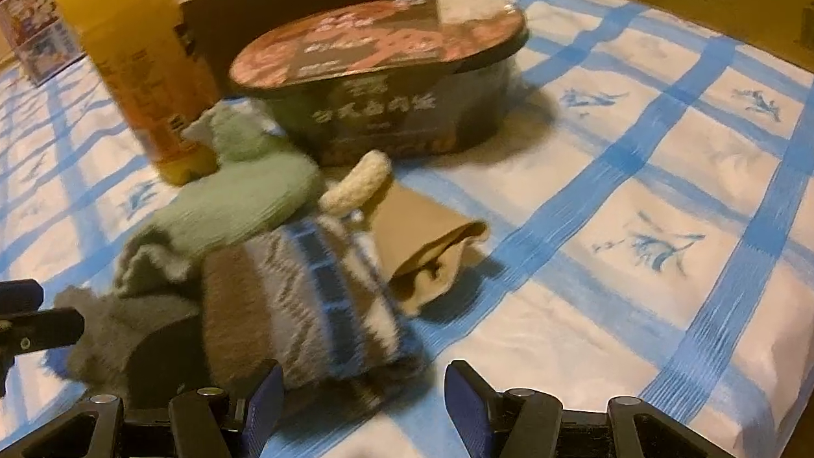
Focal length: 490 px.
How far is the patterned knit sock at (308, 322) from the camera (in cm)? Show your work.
Real size ≈ 8.4 cm
Endpoints: (207, 360), (387, 294)
Size in pixels = √((387 − 207)² + (360 − 294)²) = 192 px
Depth = focal length × real size / size in pixels = 490 × 8.4 / 192 = 21.4 cm
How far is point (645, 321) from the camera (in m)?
0.214
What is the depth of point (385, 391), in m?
0.219
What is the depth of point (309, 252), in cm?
23.0
